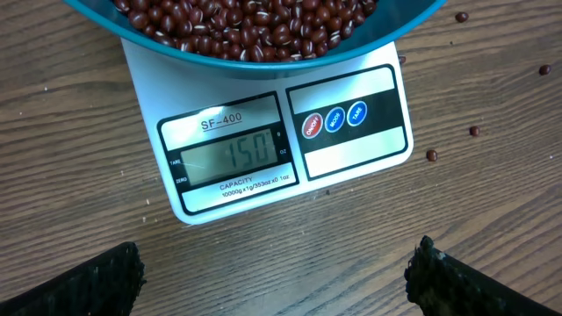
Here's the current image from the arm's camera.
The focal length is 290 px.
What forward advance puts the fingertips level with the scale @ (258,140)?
8.1 cm

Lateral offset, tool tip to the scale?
left by 1.3 cm

